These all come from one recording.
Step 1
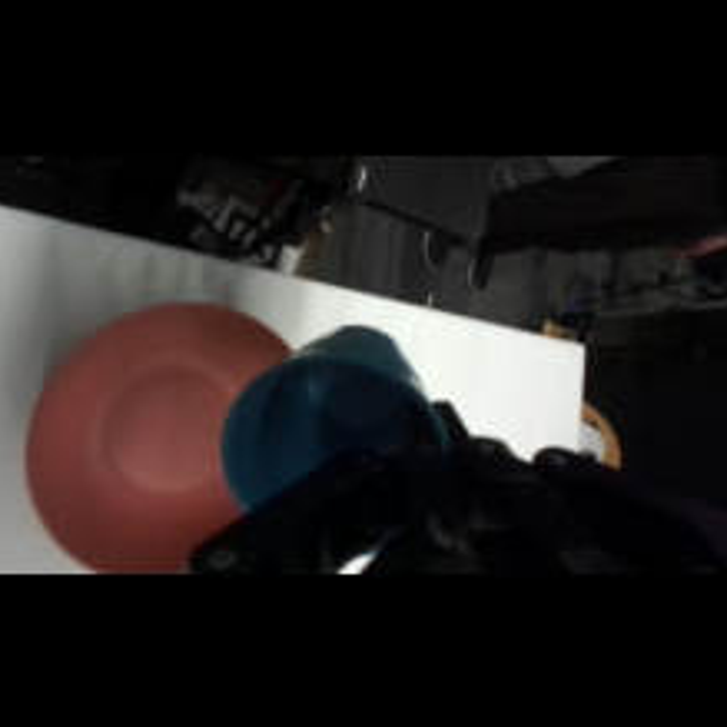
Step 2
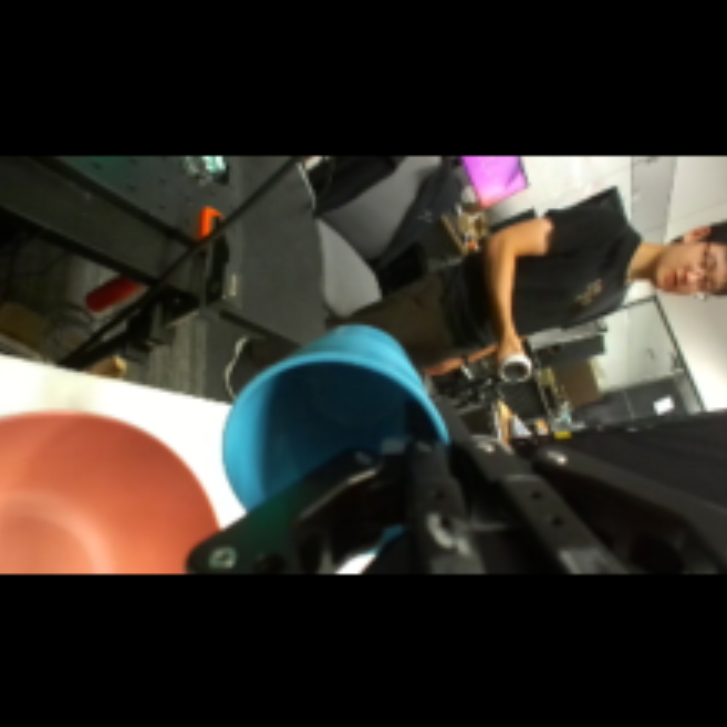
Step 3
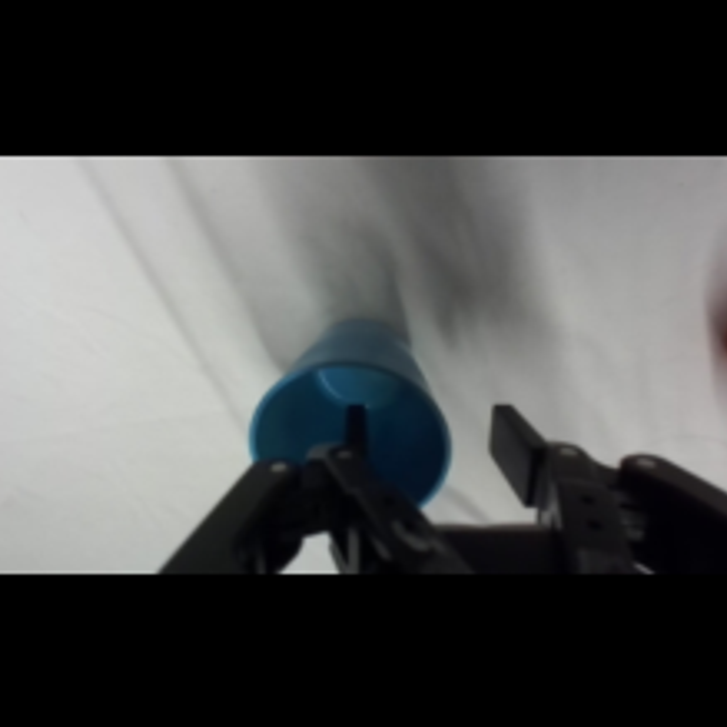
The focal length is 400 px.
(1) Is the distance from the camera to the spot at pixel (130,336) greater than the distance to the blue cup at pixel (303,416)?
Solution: Yep
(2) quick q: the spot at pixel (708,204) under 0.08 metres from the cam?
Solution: Nope
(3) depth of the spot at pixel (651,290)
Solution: About 0.200 metres
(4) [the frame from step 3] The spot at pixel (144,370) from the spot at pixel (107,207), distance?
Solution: About 0.091 metres
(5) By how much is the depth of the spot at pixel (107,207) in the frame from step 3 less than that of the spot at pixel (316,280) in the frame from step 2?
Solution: 0.408 metres
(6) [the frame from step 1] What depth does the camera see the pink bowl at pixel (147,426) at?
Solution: About 0.284 metres
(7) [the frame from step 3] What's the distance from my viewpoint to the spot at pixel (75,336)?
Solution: About 0.236 metres
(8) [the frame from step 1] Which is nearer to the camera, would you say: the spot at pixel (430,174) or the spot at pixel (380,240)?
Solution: The spot at pixel (430,174)
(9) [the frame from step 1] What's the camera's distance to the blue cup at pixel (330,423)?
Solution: About 0.202 metres
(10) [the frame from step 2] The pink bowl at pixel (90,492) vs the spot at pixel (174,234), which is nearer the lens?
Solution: The pink bowl at pixel (90,492)
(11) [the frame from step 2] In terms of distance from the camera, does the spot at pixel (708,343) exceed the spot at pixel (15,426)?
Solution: Yep
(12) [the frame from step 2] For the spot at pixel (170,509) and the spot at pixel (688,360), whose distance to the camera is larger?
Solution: The spot at pixel (688,360)
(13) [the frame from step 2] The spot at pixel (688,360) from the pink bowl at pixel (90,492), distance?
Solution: About 3.496 metres
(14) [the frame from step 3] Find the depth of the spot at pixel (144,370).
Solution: About 0.241 metres
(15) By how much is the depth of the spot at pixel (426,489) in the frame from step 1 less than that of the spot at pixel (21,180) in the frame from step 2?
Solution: 0.178 metres
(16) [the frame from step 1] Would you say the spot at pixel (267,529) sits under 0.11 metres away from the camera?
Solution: Yep
